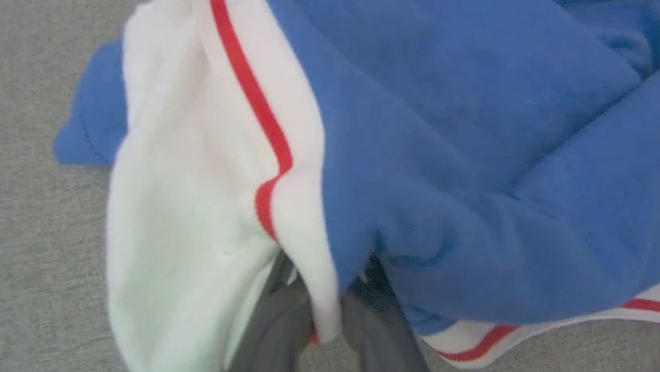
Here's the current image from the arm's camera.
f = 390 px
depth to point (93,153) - 145 millimetres
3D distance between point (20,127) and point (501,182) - 193 millimetres
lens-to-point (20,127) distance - 157 millimetres
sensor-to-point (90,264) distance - 146 millimetres
